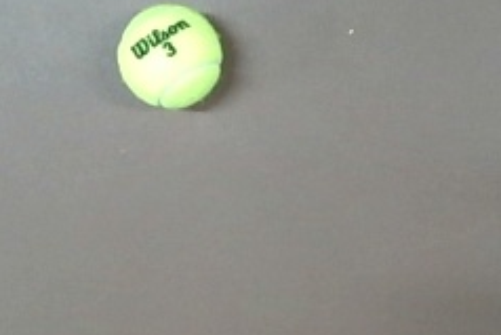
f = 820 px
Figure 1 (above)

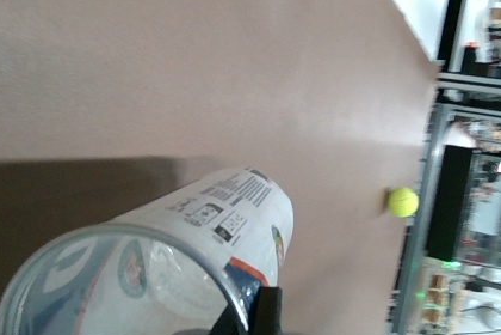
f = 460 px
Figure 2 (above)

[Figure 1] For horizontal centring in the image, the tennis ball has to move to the right.
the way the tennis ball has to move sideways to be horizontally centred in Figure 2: left.
